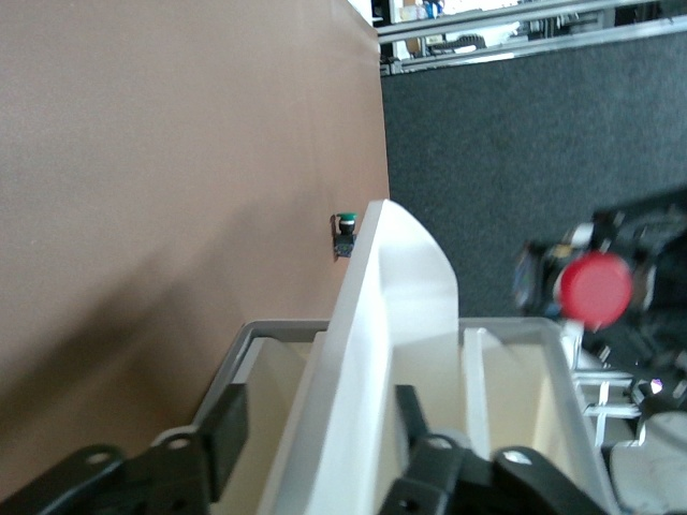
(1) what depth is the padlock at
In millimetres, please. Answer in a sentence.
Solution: I don't see the padlock anywhere in the frame.
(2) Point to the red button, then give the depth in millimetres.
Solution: [597, 290], 312mm
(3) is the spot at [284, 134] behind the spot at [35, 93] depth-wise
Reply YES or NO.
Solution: YES
